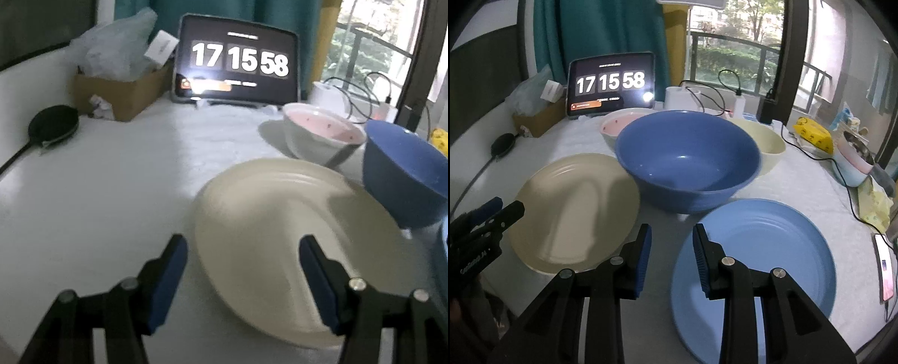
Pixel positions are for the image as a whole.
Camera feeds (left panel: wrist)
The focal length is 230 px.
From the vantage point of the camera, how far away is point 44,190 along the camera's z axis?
19.4 cm

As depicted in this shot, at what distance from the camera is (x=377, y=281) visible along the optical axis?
0.494 ft

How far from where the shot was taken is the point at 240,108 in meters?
0.410

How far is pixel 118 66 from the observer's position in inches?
10.82

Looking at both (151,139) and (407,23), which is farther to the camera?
(407,23)

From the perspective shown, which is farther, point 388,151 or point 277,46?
point 277,46

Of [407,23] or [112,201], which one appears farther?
[407,23]

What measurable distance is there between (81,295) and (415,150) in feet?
1.359

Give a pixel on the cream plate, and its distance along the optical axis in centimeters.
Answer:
(280,233), 19.1 centimeters

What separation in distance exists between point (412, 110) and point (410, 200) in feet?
1.263

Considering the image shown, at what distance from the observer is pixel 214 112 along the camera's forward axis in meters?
0.381

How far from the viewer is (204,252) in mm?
149

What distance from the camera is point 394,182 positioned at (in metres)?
0.174

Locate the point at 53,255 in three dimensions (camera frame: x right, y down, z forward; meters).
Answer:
(-0.140, 0.060, 0.142)

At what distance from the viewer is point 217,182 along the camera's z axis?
0.655ft

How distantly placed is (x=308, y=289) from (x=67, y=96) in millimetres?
429

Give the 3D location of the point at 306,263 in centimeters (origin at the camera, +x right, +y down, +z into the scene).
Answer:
(3.9, 3.9, 9.9)

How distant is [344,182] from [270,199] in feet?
0.290
